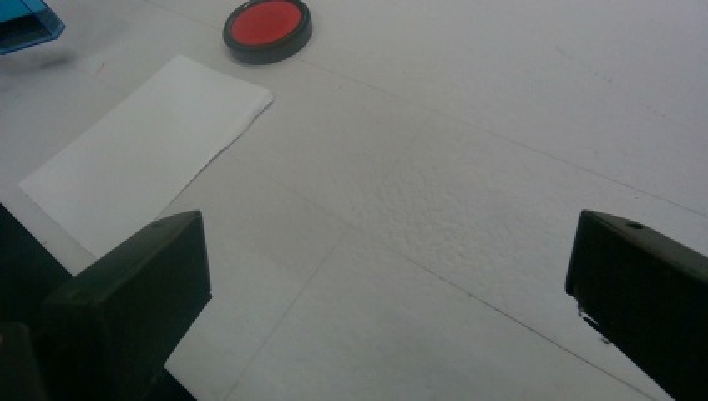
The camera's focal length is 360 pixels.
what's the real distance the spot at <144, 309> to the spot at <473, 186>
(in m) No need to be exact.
About 0.17 m.
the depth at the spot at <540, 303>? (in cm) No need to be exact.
About 16 cm.
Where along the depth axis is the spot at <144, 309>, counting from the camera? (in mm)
The spot at <144, 309> sits about 66 mm away.
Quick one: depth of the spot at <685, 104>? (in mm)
202 mm or so.
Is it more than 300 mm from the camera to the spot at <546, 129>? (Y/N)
N
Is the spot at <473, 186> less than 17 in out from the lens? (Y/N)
Y
